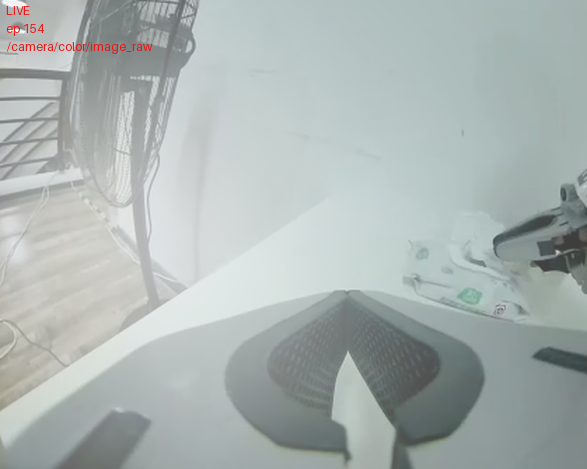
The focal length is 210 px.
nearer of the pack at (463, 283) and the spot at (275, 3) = the pack at (463, 283)
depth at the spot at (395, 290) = 10.0 in
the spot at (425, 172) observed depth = 15.5 in
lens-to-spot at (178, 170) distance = 29.7 in
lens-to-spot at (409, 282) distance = 10.4 in
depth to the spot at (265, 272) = 9.9 in
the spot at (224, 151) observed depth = 24.5 in
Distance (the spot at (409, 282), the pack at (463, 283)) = 2.8 in
